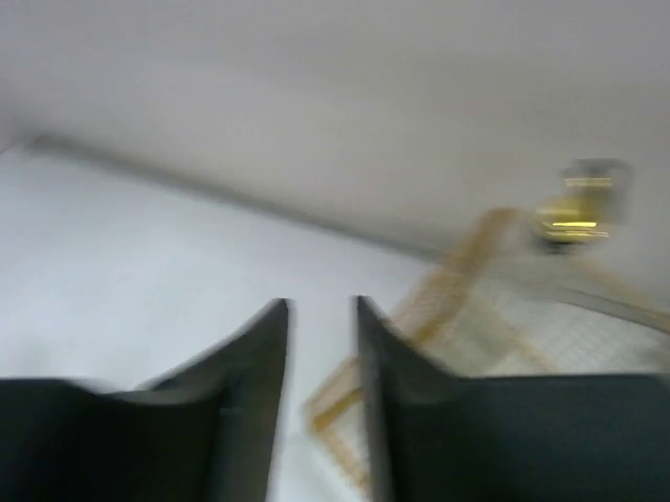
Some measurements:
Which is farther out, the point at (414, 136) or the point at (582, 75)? point at (414, 136)
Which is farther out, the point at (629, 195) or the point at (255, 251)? point at (255, 251)
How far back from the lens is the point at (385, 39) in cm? 41.4
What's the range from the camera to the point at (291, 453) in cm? 44.9
